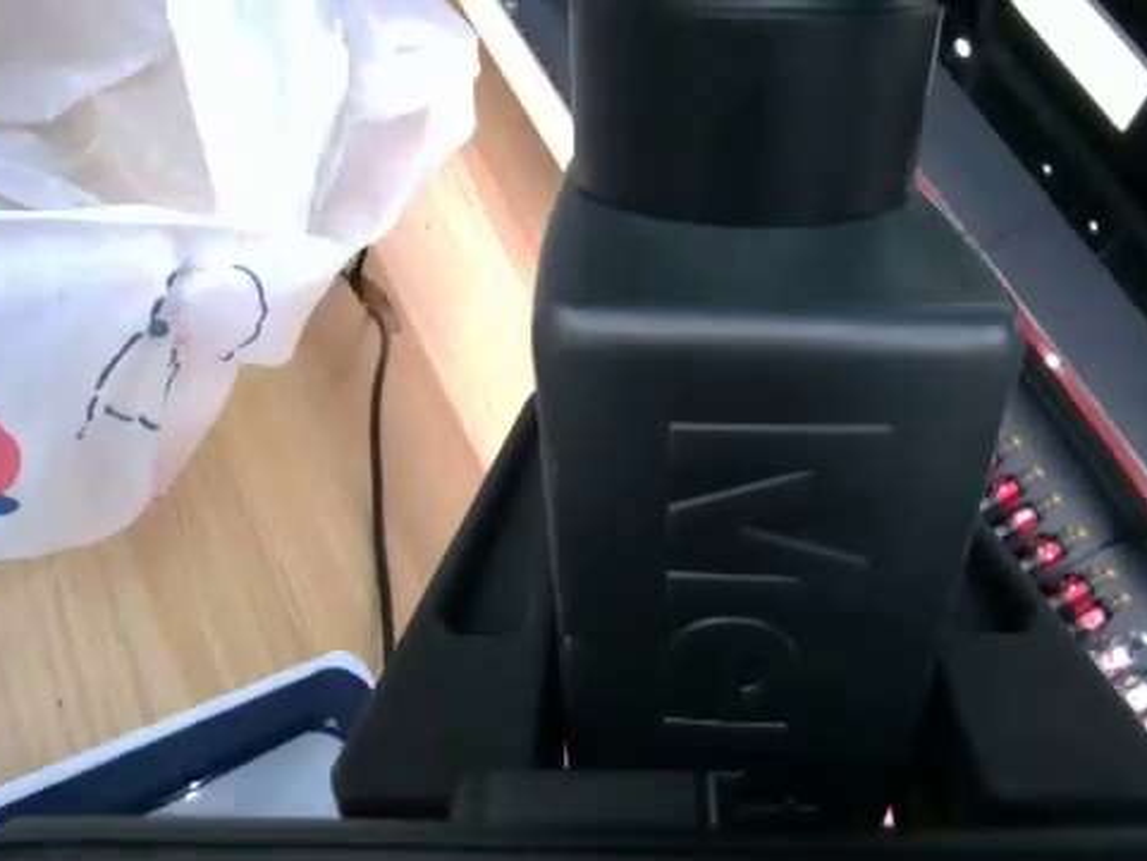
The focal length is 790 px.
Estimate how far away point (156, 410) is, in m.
0.191
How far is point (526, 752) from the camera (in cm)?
6.7
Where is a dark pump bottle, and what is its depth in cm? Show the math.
Location: (780, 345)
Endpoints: (538, 398), (1004, 398)
Size in pixels = 1004 - 538 = 466 px
Physical size ~ 3.3 cm
Distance from the camera = focal length * physical size / size in pixels = 790 * 3.3 / 466 = 5.6 cm
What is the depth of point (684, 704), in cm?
7.1
